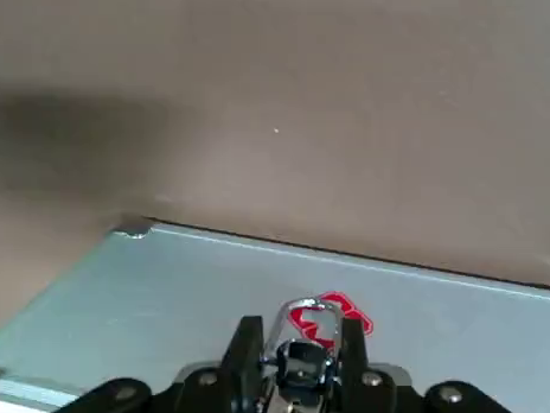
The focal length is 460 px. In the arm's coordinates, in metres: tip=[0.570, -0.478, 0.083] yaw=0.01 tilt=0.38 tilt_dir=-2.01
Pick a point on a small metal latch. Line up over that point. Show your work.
Small metal latch: pixel (295, 370)
Spot straight below the gripper: (303, 342)
Offset right in the image ≈ 0.001 m
Offset up in the image ≈ 0.003 m
Image right, in the arm's axes = (cos(yaw), sin(yaw)) = (cos(0.01), sin(0.01)) = (1.000, 0.010)
Image up, in the arm's axes = (-sin(yaw), cos(yaw)) = (-0.010, 1.000)
Move = offset right × image right + offset up × image up = 0.001 × (1.000, 0.010) + 0.003 × (-0.010, 1.000) = (0.001, 0.003) m
Target = tip + move = (0.570, -0.478) + (0.001, 0.003) = (0.571, -0.475) m
Distance to move = √(0.001² + 0.003²) = 0.003 m
Lined up to begin with (within 0.02 m)? 0.003 < 0.02, so yes
